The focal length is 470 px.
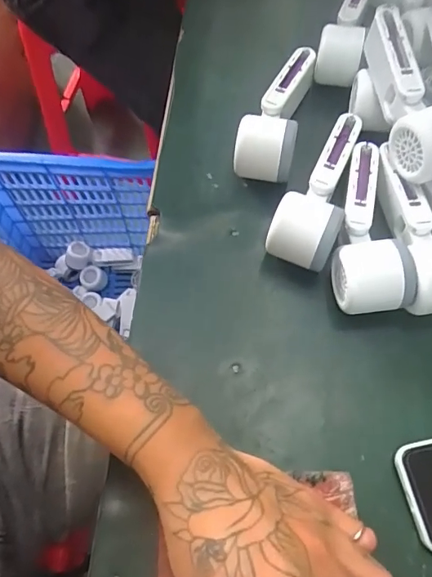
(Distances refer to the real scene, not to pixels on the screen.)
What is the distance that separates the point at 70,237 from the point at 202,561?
101.8 cm

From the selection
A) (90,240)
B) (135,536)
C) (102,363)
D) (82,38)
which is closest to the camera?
(102,363)

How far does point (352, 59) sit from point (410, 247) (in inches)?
9.63

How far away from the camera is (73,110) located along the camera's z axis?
1.483 m

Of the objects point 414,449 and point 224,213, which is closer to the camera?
point 414,449

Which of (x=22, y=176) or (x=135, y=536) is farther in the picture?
(x=22, y=176)

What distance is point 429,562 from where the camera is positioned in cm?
33.2

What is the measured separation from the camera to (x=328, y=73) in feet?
1.686

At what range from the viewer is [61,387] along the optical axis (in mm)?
299

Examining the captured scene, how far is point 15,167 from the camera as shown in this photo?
0.920 m

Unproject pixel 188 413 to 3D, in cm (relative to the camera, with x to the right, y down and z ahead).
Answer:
(-1.8, 7.9, 30.4)

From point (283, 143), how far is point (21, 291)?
0.263 metres

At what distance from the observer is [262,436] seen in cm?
37.2

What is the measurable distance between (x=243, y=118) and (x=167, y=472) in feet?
1.042

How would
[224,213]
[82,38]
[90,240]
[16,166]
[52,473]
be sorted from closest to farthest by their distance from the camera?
[224,213] < [52,473] < [82,38] < [16,166] < [90,240]

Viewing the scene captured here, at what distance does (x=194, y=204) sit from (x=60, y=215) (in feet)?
2.316

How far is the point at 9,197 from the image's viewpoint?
1019 millimetres

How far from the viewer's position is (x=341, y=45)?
496 mm

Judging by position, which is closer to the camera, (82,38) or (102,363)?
(102,363)

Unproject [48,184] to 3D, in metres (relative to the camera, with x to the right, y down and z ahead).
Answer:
(-0.345, -0.215, 0.974)

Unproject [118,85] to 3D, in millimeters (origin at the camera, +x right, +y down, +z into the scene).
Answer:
(-172, -358, 834)

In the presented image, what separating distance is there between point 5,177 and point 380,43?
0.777m

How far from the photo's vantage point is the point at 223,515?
258 mm
